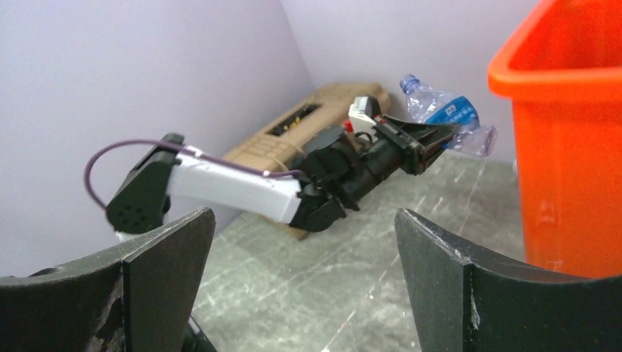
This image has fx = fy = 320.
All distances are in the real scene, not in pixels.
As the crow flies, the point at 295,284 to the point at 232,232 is 31.3 centimeters.
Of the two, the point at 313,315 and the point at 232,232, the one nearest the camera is the point at 313,315.
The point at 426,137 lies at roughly 48.3 centimeters from the camera.
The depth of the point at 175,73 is 79.8 centimeters.
